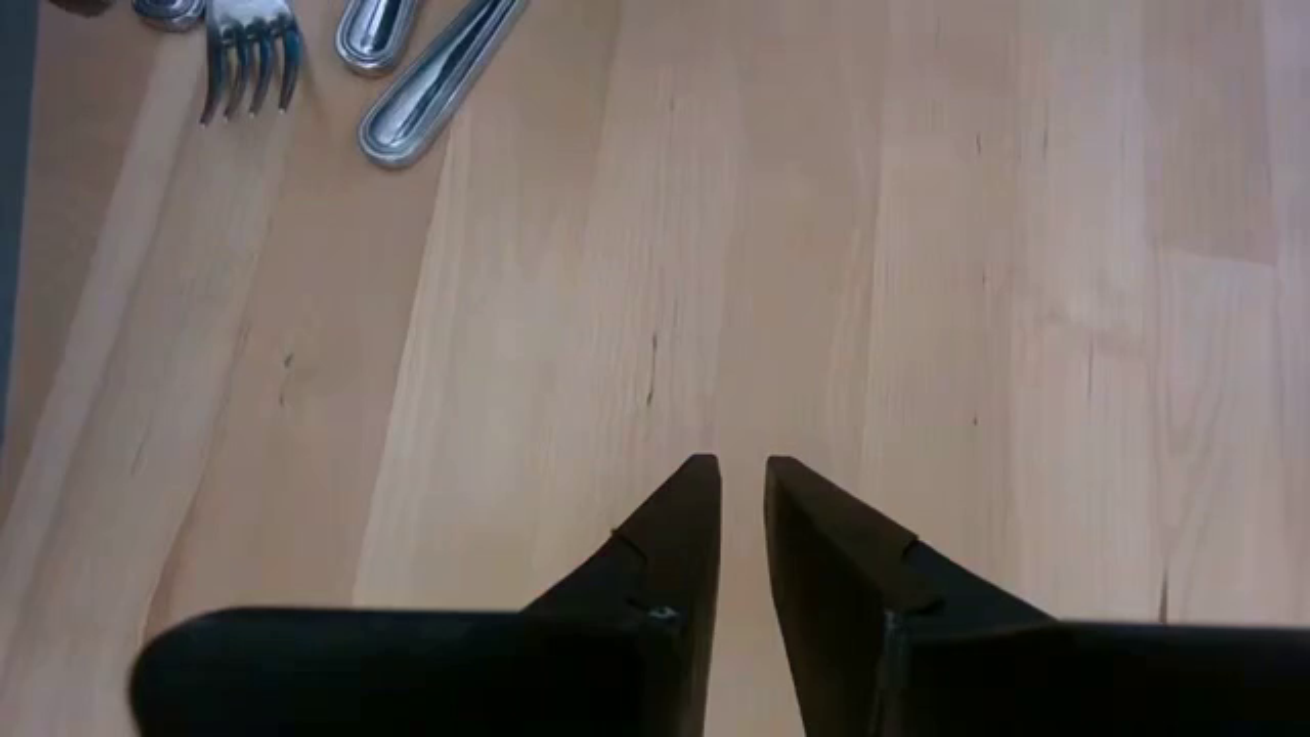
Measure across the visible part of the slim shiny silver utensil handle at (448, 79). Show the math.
Physical size ≈ 1.8 cm
Endpoints: (420, 57), (465, 93)
Size in the image = √((465 − 420)² + (93 − 57)²) = 58 px
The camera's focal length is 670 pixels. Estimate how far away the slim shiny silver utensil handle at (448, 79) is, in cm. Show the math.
Depth = focal length × physical size / size in the image = 670 × 1.8 / 58 = 20.8 cm
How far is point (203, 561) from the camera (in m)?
0.180
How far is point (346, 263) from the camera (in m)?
0.199
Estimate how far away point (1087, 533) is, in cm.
20.3
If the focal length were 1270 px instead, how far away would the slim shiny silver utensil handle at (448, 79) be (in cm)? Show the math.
Depth = focal length × physical size / size in the image = 1270 × 1.8 / 58 = 39.4 cm
